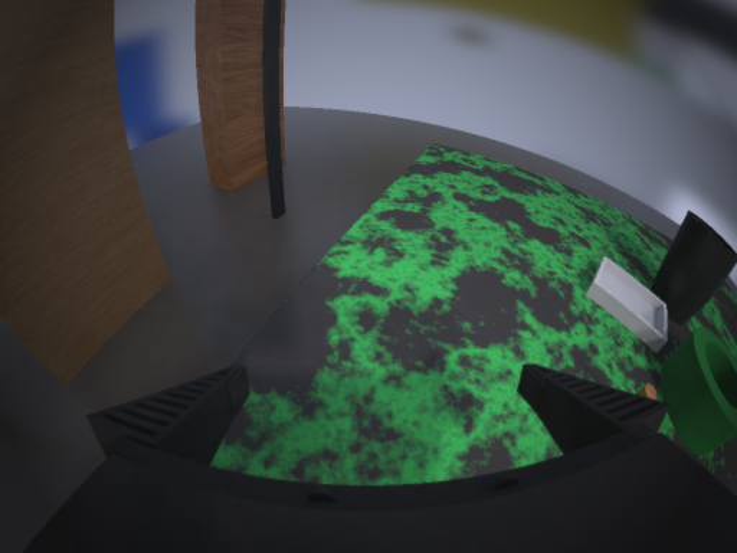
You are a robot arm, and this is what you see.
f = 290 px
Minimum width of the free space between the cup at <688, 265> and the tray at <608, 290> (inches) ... 0.6 inches
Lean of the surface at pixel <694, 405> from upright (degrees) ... 0 deg
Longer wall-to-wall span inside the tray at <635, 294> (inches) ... 3.7 inches
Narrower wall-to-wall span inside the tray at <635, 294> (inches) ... 2.7 inches
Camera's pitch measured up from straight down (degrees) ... 49 deg
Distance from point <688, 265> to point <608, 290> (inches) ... 5.2 inches
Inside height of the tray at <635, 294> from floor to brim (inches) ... 0.5 inches
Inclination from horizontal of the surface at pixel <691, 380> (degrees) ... 90 deg
